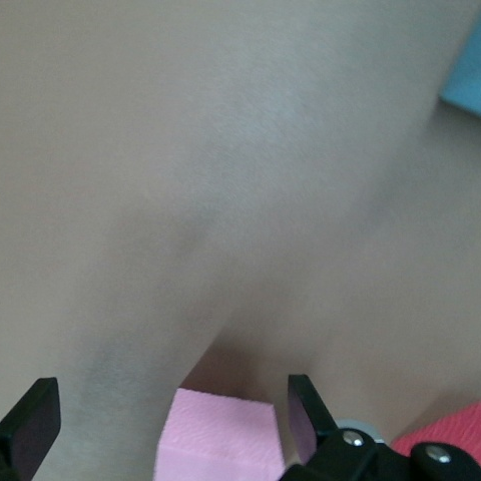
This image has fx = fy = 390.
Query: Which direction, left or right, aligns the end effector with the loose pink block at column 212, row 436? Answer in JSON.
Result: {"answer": "right"}
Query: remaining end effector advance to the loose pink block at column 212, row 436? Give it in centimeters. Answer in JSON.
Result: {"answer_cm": 3.2}
